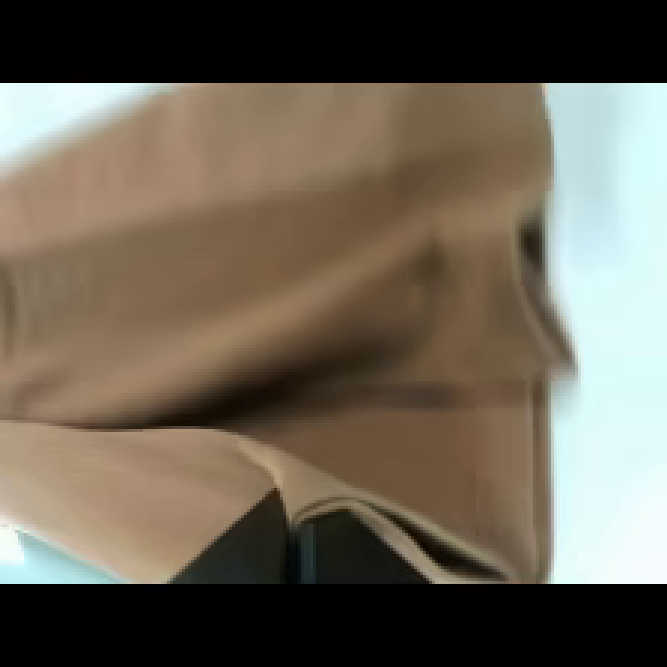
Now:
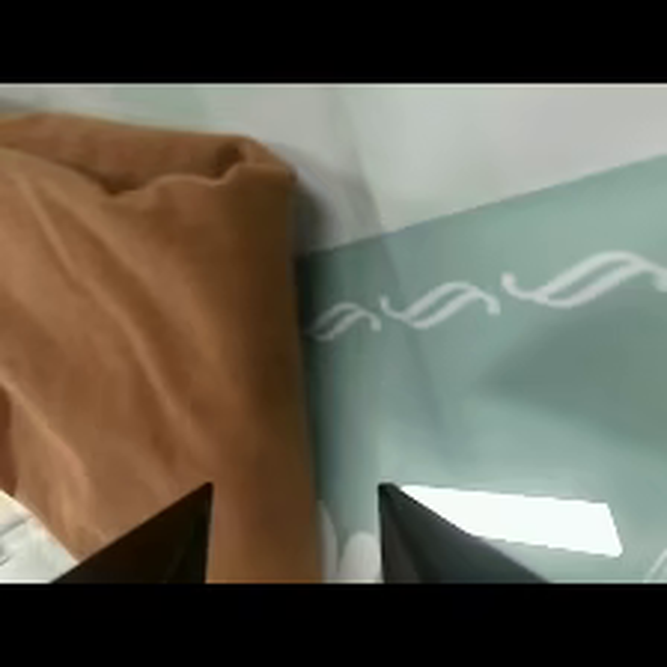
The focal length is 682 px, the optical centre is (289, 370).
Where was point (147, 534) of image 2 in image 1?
on the gripper
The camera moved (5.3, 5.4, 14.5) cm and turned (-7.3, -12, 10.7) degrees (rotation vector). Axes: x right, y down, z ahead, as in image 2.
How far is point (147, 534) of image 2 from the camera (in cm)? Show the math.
Same point in image 1: it moves with the camera, so can't triangulate
Depth ≈ 15.4 cm
